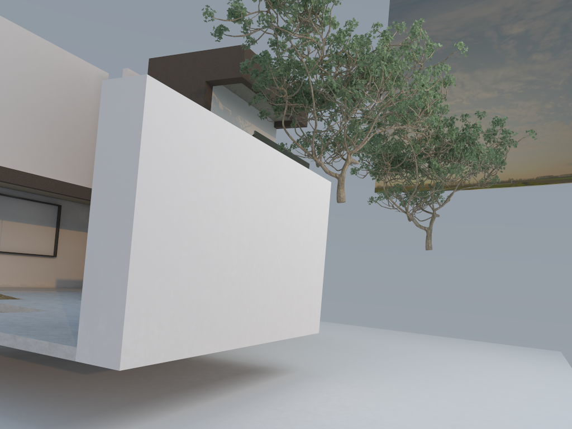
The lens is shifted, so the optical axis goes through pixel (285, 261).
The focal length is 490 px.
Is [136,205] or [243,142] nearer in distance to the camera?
[136,205]

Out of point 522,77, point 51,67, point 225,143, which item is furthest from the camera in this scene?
point 522,77

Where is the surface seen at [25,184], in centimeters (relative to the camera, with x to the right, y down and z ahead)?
(-485, -142, 918)

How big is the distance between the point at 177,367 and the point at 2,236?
20.6 feet

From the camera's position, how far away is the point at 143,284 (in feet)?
13.3

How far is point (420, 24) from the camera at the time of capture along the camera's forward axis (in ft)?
26.1

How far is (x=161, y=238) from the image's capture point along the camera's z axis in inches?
166

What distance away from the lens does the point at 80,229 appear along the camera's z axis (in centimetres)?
1277

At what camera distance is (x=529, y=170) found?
1816 centimetres

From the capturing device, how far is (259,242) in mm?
5760

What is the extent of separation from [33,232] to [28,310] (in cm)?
553

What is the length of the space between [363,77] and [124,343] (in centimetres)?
730

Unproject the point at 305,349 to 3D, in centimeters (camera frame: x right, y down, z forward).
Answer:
(40, 182, 1015)

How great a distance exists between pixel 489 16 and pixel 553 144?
6130mm

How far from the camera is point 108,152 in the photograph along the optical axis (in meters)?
4.06

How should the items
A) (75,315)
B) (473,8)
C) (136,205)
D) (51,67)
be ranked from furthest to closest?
1. (473,8)
2. (51,67)
3. (75,315)
4. (136,205)

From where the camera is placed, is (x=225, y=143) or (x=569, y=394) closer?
(x=225, y=143)

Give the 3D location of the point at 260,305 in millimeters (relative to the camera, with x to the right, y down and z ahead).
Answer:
(-303, 527, 5887)

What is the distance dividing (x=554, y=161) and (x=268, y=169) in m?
15.5

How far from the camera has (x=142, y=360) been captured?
409 centimetres

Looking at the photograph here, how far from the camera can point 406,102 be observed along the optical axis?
10125 mm

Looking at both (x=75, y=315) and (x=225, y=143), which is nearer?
(x=225, y=143)

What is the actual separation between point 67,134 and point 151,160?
9551mm
